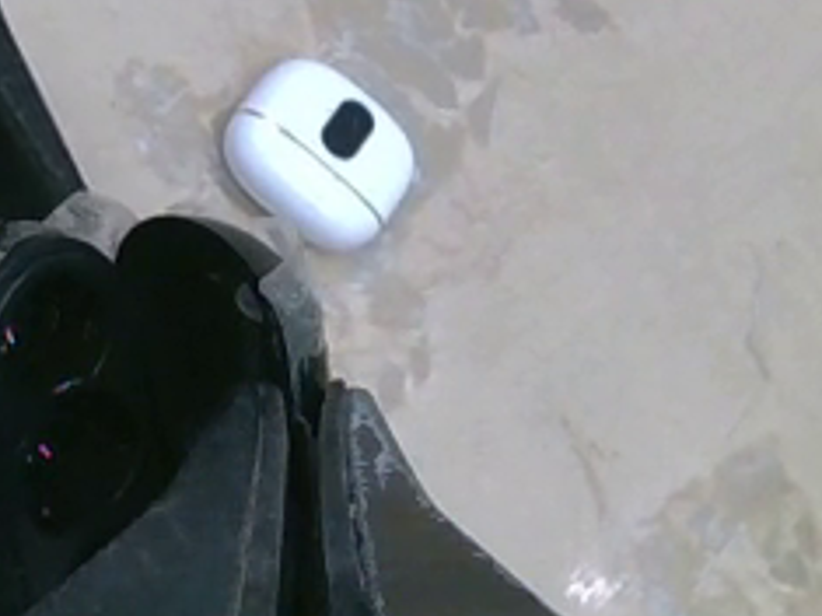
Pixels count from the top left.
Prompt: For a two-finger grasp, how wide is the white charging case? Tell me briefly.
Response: Width-wise, the white charging case comes in at 52 mm.

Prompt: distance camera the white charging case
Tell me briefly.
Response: The z-distance from the camera to the white charging case is 385 mm.

